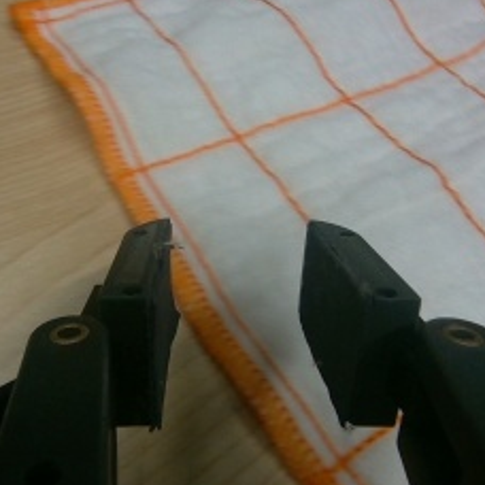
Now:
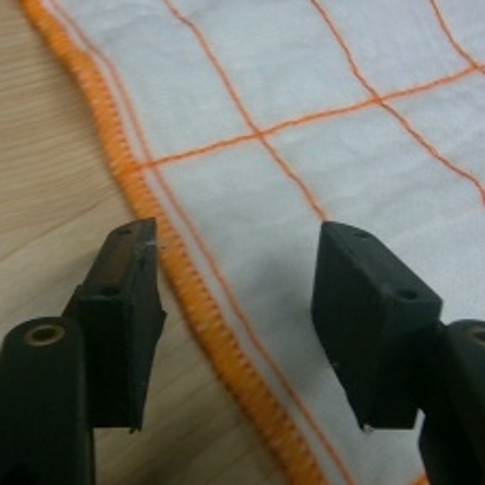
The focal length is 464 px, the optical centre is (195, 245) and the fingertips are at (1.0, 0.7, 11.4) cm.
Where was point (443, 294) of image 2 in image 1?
[416, 286]
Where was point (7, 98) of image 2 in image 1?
[14, 119]
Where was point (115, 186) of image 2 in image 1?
[112, 190]
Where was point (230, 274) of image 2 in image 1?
[214, 262]
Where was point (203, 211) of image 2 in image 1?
[189, 208]
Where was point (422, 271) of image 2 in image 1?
[386, 251]
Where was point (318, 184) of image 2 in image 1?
[292, 178]
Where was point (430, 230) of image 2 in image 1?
[394, 213]
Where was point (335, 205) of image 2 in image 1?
[307, 196]
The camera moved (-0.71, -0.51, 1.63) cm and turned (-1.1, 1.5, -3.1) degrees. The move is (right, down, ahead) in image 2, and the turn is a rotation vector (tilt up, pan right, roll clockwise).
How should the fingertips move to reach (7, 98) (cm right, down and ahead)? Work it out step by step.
In image 1: (14, 119)
Lens distortion: small
Corrected for the turn = (14, 119) rotated by (1.1, -1.5, 3.1) degrees = (6, 98)
Shift in x = 6 - 7 = -1 px, too small to triangulate
Depth by eye ≈ 13.8 cm
Right of the camera = (x - centre x) × depth / focal length = (7 - 195) × 13.8 / 464 = -5.6 cm
Down from the camera = (y - centre y) × depth / focal length = (98 - 245) × 13.8 / 464 = -4.4 cm
From the fingertips = (right, down, depth) - fingertips = (-5.6, -4.4, 13.8) - (1.0, 0.7, 11.4) = (-6.6, -5.1, 2.4) cm
Is that point where the fingertips would close? no
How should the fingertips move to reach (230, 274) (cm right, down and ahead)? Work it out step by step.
In image 1: (214, 262)
Lens distortion: small
Corrected for the turn = (214, 262) rotated by (1.1, -1.5, 3.1) degrees = (201, 254)
Shift in x = 201 - 230 = -29 px
Pixels from centre = 201 - 195 = 6 px
Depth = (focal length × move right - pixels from centre × move ahead) / shift = (464 × (-0.71) - 6 × 1.63) / (-29) = (-329.44 - 9.78) / (-29) = -339.22 / (-29) = 11.7 cm
Right of the camera = (x - centre x) × depth / focal length = (230 - 195) × 11.7 / 464 = 0.9 cm
Down from the camera = (y - centre y) × depth / focal length = (274 - 245) × 11.7 / 464 = 0.7 cm
From the fingertips = (right, down, depth) - fingertips = (0.9, 0.7, 11.7) - (1.0, 0.7, 11.4) = (-0.1, 0.0, 0.3) cm
Is that point where the fingertips would close? yes
